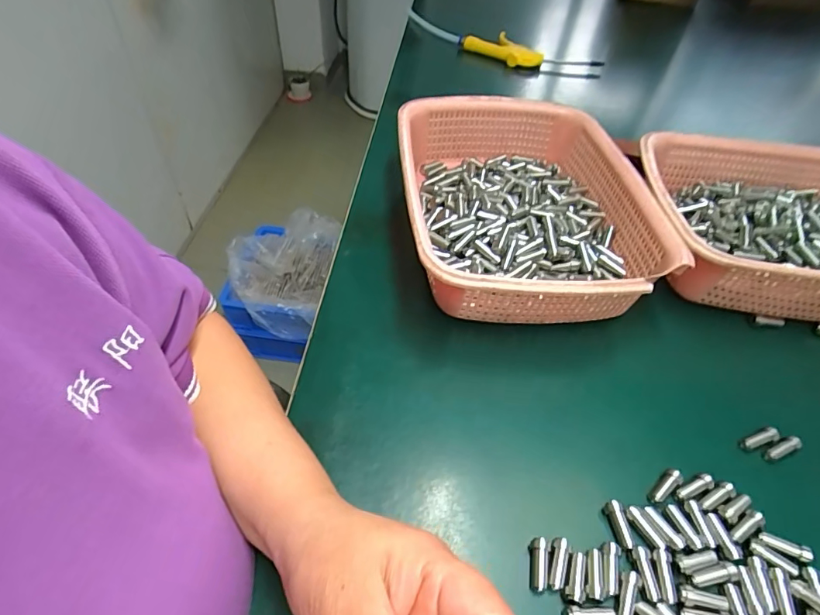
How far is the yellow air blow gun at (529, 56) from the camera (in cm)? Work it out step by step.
Edge pixels: (459, 44), (603, 65)
Physical span ≈ 24.0 cm
Span in pixels = √((603 − 459)² + (65 − 44)²) = 146 px
Focal length ≈ 470 px
Distance = focal length × physical span / span in pixels = 470 × 24.0 / 146 = 77.3 cm
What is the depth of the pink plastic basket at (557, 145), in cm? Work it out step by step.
Edge pixels: (414, 243), (686, 244)
Physical span ≈ 25.9 cm
Span in pixels = √((686 − 414)² + (244 − 243)²) = 272 px
Distance = focal length × physical span / span in pixels = 470 × 25.9 / 272 = 44.8 cm
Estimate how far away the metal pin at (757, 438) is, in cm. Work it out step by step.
Edge pixels: (739, 445), (778, 431)
Physical span ≈ 3.0 cm
Span in pixels = √((778 − 739)² + (445 − 431)²) = 41 px
Distance = focal length × physical span / span in pixels = 470 × 3.0 / 41 = 34.4 cm
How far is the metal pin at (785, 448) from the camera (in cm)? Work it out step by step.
Edge pixels: (764, 459), (800, 439)
Physical span ≈ 2.8 cm
Span in pixels = √((800 − 764)² + (459 − 439)²) = 41 px
Distance = focal length × physical span / span in pixels = 470 × 2.8 / 41 = 32.1 cm
